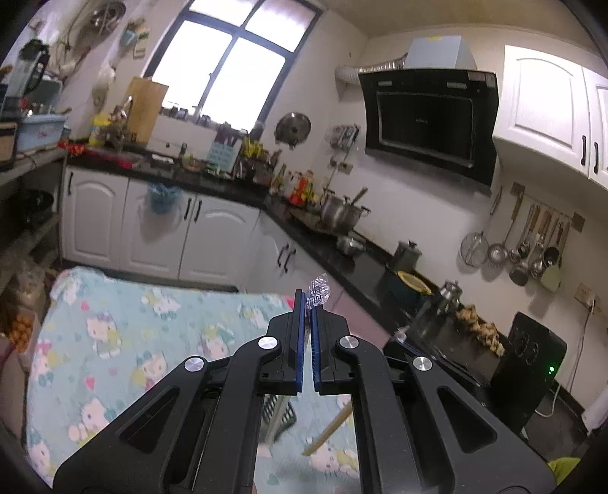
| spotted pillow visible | N |
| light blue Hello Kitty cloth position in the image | [114, 342] |
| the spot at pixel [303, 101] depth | 69.5 inches |
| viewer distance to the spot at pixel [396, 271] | 42.4 inches |
